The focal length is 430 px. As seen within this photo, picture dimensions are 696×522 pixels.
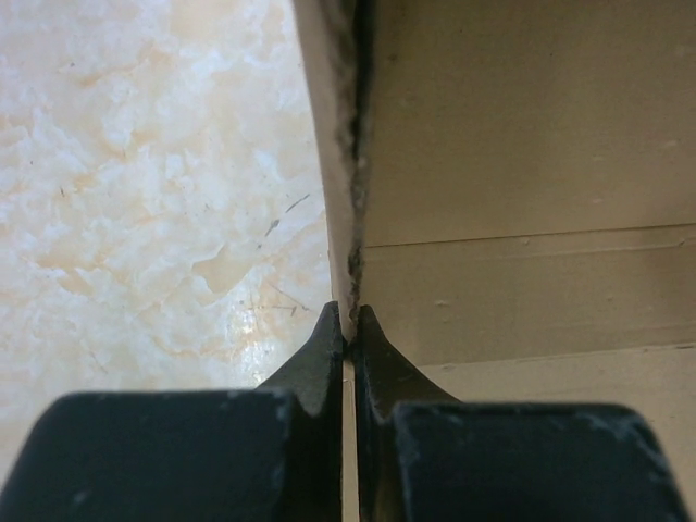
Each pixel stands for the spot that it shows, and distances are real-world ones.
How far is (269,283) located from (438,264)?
121 mm

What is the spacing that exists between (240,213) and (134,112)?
10.8cm

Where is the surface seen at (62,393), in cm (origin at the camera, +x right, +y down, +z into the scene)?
(-21.0, 9.5, 30.3)

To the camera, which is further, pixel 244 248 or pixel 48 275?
pixel 48 275

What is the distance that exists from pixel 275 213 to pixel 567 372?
0.626 feet

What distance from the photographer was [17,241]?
310mm

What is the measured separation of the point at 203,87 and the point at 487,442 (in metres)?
0.308

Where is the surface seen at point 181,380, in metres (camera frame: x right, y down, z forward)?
(-0.118, 0.081, 0.289)

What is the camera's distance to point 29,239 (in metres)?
0.308

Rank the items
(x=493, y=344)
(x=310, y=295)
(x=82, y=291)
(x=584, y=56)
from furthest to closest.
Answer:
(x=82, y=291) > (x=310, y=295) > (x=493, y=344) > (x=584, y=56)

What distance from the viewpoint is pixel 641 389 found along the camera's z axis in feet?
0.659

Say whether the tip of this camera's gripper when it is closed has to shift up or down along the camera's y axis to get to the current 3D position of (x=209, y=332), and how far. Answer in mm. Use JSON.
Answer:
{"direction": "down", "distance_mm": 28}

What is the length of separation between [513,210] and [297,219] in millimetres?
137

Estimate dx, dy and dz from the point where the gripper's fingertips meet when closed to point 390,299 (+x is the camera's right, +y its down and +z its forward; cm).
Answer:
(1.7, -0.1, 5.6)

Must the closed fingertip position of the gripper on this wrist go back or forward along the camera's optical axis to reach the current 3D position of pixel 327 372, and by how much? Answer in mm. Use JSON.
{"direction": "back", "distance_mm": 61}

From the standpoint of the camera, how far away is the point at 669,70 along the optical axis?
0.142m

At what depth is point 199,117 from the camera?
287mm

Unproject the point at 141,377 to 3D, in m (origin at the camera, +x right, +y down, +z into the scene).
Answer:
(-0.147, 0.081, 0.293)

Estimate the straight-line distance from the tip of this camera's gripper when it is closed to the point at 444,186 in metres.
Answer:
0.072

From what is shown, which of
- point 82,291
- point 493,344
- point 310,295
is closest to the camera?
point 493,344

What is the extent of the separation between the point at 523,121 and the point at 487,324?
95 mm

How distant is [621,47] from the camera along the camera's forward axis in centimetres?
13.5

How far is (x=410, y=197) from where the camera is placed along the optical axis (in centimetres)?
18.7

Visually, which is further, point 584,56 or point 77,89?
point 77,89

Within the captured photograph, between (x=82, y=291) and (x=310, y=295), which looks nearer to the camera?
(x=310, y=295)

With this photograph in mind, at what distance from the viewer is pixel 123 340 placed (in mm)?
296

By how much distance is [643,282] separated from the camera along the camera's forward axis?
20.5 cm
